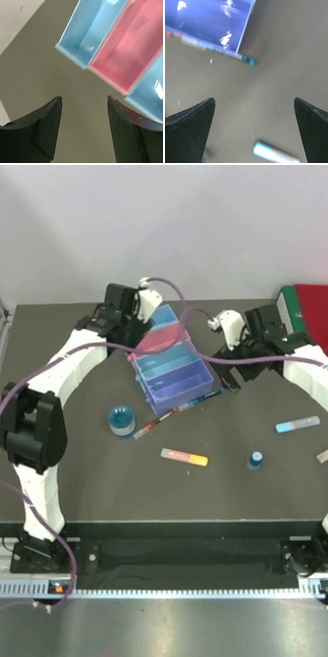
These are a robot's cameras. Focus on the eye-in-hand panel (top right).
(1) What's the horizontal offset of the purple bin seen at <200, 23> from the tool tip in this view? Give it in centimeters.
Solution: left 10.0 centimeters
(2) The purple bin seen at <200, 23>: how far in front of the fingers, along the direction the hand points? Give it in centimeters.
Solution: about 15.4 centimeters
